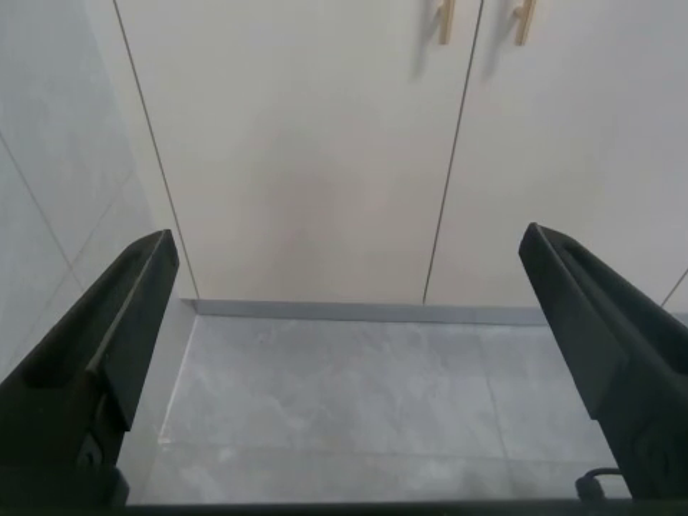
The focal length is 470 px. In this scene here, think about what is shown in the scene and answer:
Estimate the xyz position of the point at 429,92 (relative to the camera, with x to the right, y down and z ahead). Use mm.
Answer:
(95, -186, 534)

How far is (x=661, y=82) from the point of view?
20.96 inches

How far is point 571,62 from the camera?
1.687 feet

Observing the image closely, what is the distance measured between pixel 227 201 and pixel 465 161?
0.316 meters

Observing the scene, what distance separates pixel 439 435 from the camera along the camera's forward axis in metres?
0.742

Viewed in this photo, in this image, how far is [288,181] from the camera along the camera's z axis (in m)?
0.613

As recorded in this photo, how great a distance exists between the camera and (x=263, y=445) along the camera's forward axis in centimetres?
71.9

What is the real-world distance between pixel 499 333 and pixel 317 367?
0.336m

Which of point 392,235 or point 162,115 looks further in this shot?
point 392,235

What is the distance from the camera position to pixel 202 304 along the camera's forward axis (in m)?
0.841

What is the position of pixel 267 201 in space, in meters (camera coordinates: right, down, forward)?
(-0.106, -0.077, 0.635)

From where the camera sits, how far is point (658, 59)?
515mm

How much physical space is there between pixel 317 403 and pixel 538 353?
0.398 meters

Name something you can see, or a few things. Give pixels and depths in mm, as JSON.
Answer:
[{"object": "cabinet doors", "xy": [318, 144], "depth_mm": 576}]

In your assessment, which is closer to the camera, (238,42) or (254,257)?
(238,42)

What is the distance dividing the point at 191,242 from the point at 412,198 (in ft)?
1.066

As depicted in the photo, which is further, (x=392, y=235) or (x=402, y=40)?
(x=392, y=235)

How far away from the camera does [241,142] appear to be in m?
0.575
